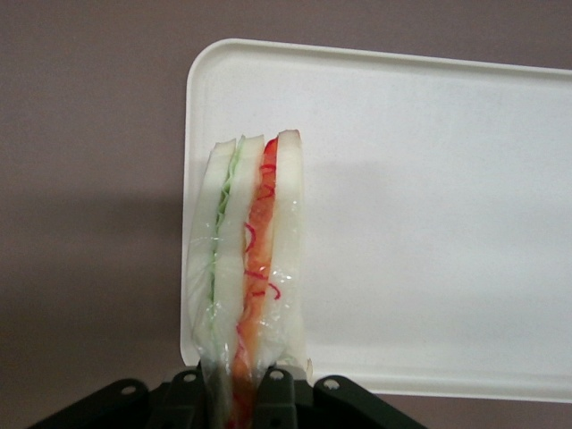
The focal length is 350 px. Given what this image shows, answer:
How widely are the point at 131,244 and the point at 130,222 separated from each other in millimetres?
17

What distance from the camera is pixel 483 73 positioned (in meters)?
0.260

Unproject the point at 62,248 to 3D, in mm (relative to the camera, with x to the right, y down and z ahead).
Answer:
(-181, 23, 275)

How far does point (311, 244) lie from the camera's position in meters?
0.278

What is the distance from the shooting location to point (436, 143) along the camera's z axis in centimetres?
26.8

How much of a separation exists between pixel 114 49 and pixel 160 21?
0.040 meters

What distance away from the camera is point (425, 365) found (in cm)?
29.8

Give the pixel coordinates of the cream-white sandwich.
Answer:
(255,251)

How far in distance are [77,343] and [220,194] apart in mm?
217

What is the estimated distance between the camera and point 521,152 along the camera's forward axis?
0.270 metres

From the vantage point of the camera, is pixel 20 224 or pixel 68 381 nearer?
pixel 20 224

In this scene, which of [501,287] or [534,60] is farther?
[501,287]

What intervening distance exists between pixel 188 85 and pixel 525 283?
31.3cm

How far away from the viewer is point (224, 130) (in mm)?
262

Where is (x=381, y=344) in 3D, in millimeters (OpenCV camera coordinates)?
(79, 107, 293)

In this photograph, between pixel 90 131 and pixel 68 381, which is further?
pixel 68 381

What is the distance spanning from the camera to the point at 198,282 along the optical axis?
148 mm

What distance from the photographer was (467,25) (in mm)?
254
